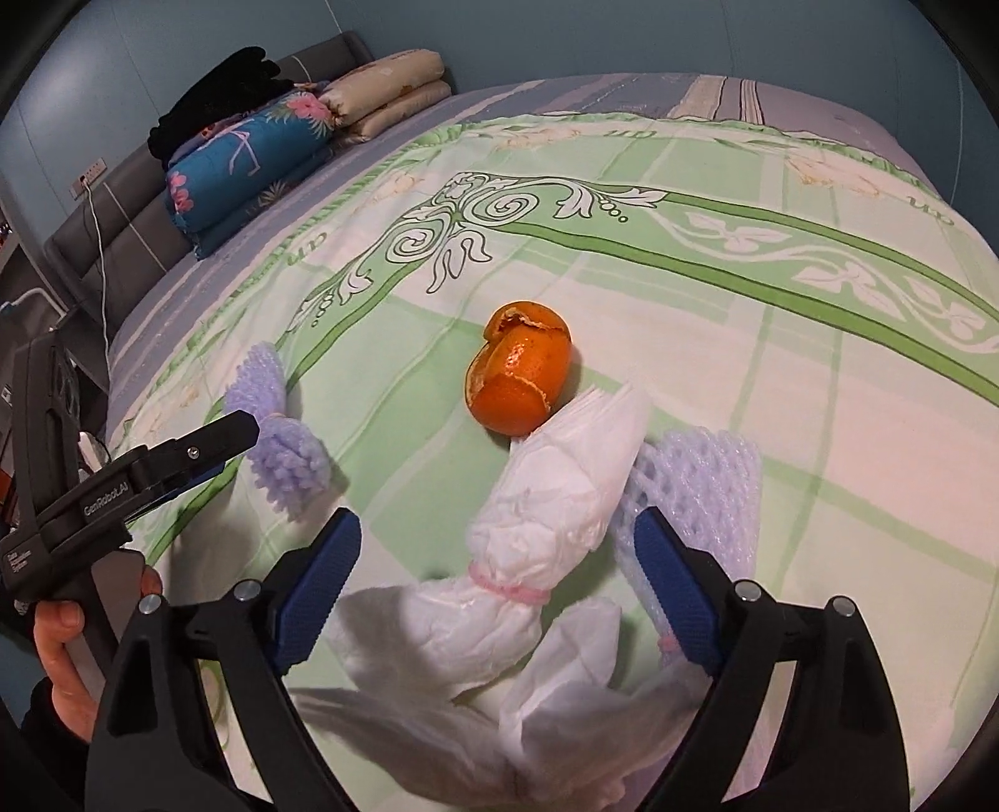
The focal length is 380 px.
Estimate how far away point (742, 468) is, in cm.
11.7
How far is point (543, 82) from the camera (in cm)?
102.1
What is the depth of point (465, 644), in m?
0.097
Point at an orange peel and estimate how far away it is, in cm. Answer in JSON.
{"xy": [521, 375], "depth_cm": 15.4}
